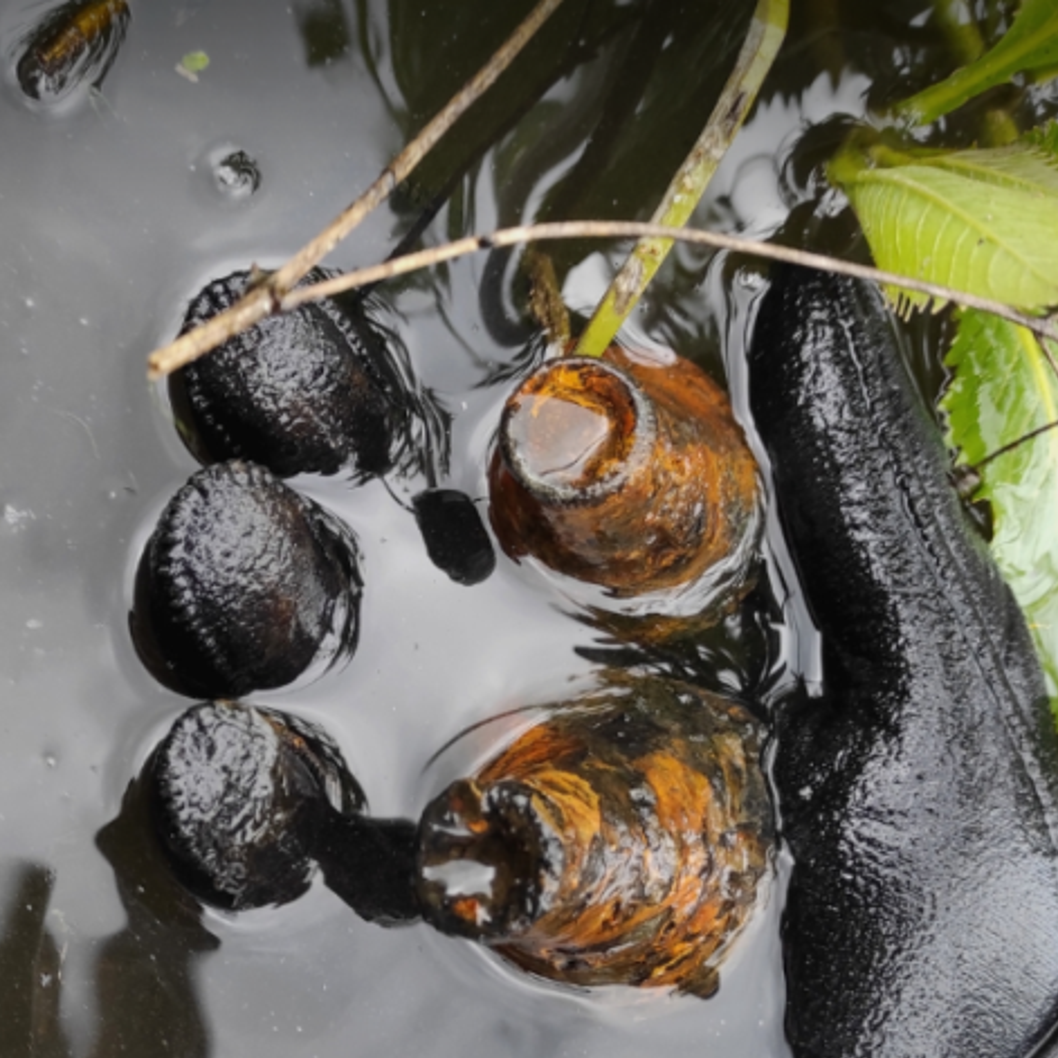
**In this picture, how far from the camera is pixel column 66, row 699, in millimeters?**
Roughly 278 mm.

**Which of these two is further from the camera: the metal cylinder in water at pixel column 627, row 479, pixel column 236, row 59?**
Pixel column 236, row 59.

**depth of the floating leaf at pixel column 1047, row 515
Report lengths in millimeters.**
Roughly 280 mm.

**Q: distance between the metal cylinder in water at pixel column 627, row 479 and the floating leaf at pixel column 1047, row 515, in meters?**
Roughly 0.099 m.

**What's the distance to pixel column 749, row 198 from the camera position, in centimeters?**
Roughly 28.7 cm.

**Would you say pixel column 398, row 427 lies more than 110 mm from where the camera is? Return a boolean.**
True

